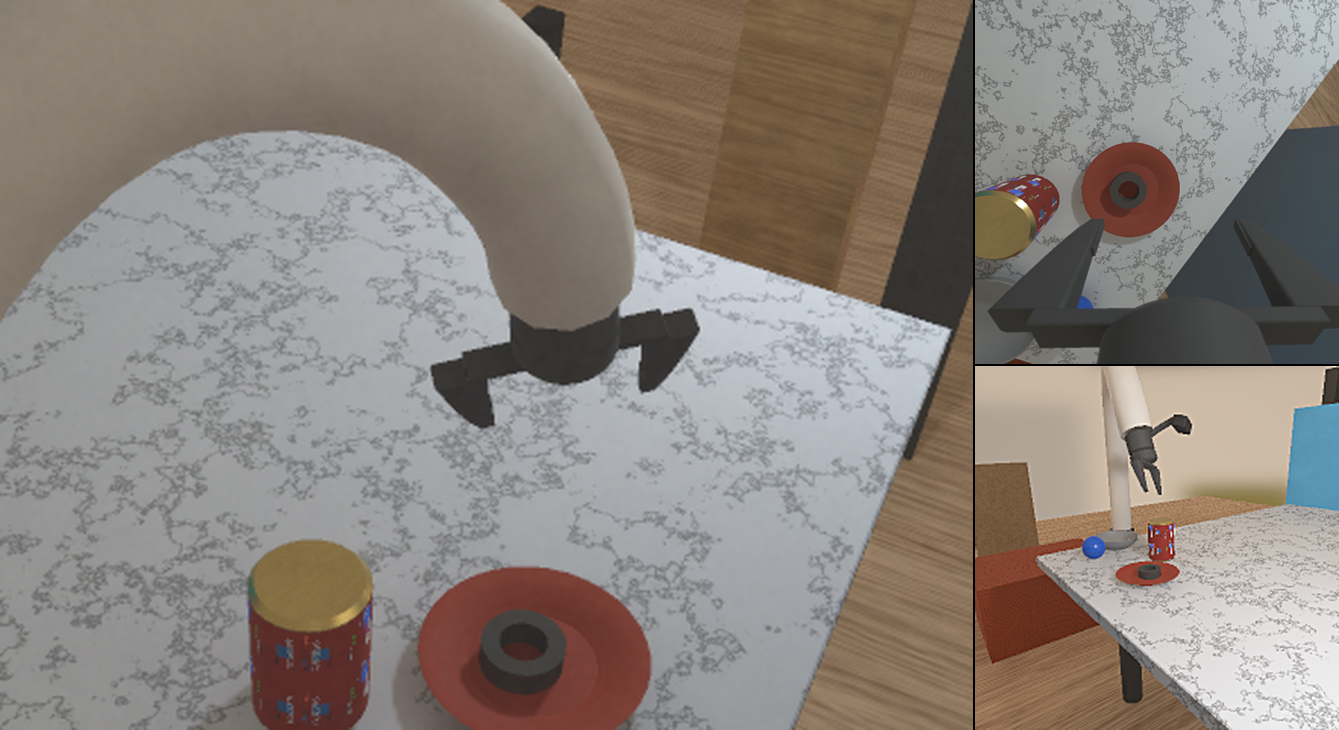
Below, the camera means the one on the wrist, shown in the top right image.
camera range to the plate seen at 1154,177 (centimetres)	33.8
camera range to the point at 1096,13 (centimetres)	28.1
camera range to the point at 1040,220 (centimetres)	22.9
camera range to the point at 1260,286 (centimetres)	60.0
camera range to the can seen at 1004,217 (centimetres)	20.4
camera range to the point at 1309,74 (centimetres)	36.8
